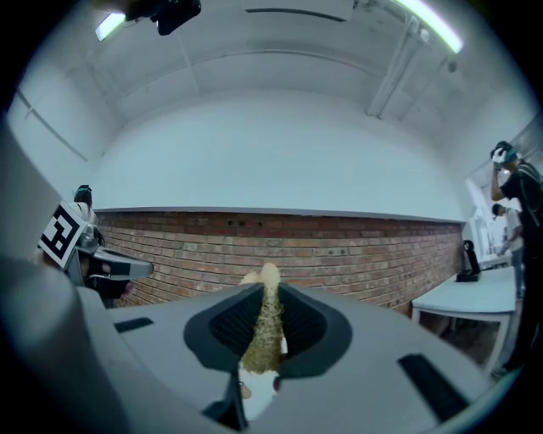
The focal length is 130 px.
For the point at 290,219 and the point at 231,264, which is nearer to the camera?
the point at 231,264

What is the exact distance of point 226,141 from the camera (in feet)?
2.790

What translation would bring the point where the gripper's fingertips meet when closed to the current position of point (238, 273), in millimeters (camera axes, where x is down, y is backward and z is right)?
(266, -595, -189)

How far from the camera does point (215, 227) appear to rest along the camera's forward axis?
0.786 meters

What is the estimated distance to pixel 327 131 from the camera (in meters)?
0.920

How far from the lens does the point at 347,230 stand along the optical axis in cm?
79.6

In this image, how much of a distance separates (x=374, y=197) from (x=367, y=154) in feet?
1.409

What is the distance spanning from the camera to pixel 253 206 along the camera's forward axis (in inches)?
27.05

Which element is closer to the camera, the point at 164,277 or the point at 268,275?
the point at 268,275

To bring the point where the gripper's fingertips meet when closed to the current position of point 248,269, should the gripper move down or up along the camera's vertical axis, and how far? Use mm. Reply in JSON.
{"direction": "down", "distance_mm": 246}

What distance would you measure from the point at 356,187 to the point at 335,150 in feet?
1.113

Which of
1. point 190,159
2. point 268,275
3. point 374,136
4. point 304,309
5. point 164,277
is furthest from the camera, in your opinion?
point 374,136

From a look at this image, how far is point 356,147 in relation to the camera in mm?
879

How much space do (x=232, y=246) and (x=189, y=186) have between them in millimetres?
475

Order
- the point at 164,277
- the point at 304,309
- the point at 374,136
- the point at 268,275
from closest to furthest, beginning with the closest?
the point at 304,309, the point at 268,275, the point at 164,277, the point at 374,136

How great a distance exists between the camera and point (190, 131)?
90.0cm

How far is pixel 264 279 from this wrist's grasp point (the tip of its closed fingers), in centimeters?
1.0

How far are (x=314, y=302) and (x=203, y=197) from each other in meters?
0.789

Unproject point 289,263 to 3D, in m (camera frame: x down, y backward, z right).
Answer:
(0.262, -0.727, 0.101)

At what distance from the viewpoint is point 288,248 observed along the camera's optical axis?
754mm

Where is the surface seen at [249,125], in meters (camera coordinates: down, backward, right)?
(-0.779, -0.917, -0.195)

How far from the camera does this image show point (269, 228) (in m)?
0.793

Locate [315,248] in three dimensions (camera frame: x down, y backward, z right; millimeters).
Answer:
(185, -756, 262)

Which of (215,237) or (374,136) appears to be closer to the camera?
(215,237)

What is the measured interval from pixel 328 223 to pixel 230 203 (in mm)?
630

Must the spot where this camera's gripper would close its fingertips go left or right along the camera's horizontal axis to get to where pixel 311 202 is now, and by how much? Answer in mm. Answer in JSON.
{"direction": "right", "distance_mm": 229}

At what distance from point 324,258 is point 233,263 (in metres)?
0.549
